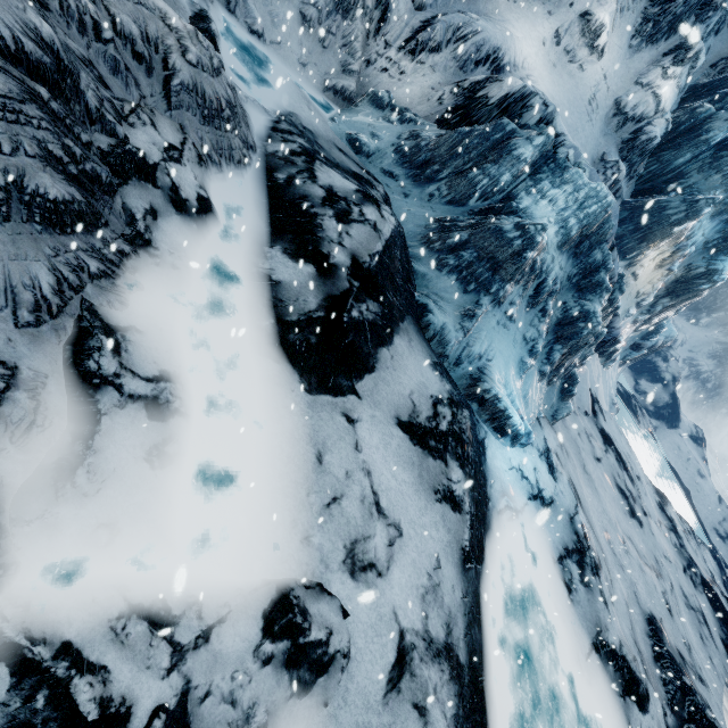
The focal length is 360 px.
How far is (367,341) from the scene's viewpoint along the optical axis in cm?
665

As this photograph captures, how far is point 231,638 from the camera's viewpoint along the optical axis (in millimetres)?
3588

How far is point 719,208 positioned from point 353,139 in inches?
962

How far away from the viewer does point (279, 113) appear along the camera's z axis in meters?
9.16

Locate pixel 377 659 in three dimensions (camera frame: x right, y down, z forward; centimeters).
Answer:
(16, 358, 441)

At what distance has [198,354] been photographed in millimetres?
4941

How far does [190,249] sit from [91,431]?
303cm

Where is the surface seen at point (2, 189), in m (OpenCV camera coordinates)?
(-3.28, -1.59, 3.31)

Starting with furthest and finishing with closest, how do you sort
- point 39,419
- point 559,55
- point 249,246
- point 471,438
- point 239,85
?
point 559,55 > point 239,85 > point 471,438 > point 249,246 > point 39,419

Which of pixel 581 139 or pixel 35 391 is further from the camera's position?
pixel 581 139

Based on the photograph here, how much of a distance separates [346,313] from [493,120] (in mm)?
10234

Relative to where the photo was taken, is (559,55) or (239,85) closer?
(239,85)

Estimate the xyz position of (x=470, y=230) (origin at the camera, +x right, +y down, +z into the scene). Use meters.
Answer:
(3.09, -3.88, 10.58)

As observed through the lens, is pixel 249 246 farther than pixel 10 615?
Yes

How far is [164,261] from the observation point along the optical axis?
4953mm

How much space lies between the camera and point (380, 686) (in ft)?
14.1

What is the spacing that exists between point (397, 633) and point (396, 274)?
644 cm

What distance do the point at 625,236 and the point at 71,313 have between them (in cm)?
2646

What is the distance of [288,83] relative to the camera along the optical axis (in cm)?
1045

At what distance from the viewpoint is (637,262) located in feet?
72.9

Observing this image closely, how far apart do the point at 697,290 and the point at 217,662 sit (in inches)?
1249

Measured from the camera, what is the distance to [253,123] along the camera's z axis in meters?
8.21

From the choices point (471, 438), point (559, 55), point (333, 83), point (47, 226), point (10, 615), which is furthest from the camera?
point (559, 55)
